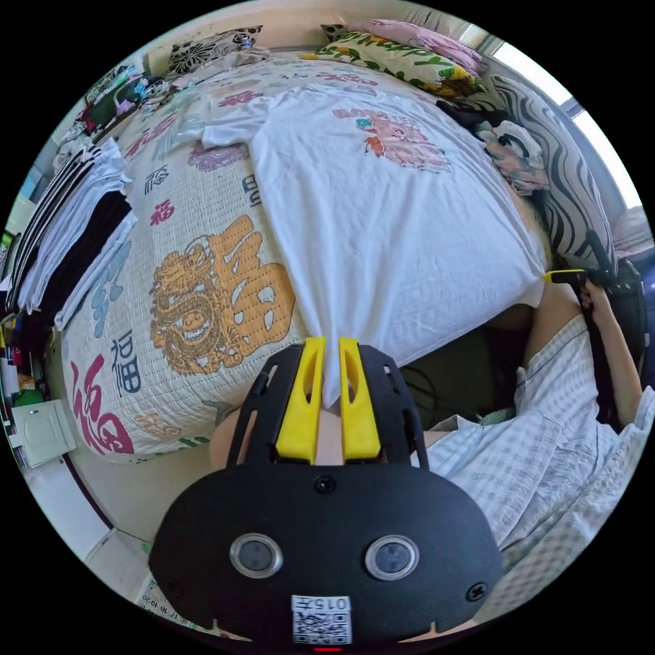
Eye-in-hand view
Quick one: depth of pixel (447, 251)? Depth: 21.5 cm.
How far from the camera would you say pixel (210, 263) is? Looks like 18.0 cm.
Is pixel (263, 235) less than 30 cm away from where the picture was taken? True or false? True.
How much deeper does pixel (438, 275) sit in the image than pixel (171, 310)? Close to 4.3 cm.
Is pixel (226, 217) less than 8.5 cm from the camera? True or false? False.
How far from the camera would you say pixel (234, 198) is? 18.7 cm from the camera.
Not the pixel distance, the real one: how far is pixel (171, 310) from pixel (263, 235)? That's roughly 13.4 cm.
